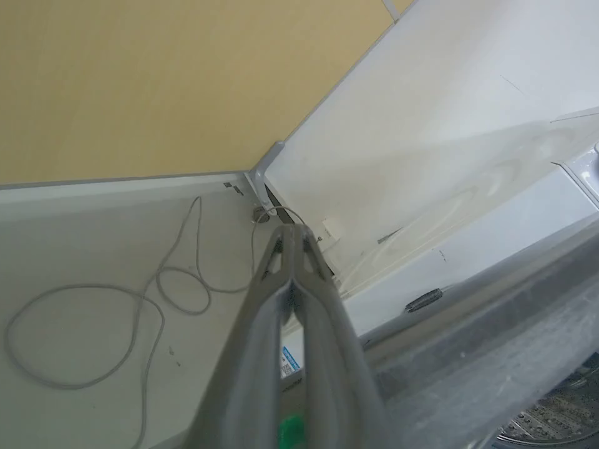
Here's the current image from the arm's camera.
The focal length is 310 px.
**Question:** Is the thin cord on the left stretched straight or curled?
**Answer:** Curled in loose loops

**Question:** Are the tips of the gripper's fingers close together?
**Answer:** Yes, the fingertips are close together.

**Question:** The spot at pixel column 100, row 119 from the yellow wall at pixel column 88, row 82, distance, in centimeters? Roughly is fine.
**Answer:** 10 cm

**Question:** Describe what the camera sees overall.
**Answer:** A grey gripper with two fingers reaches into the view from the bottom, over a pale surface with a thin grey cable lying on it. A yellowish-tan panel fills the upper left, and large white panels slope across the right. A thick grey bar crosses the lower right, with a perforated metal surface partly visible beyond it.

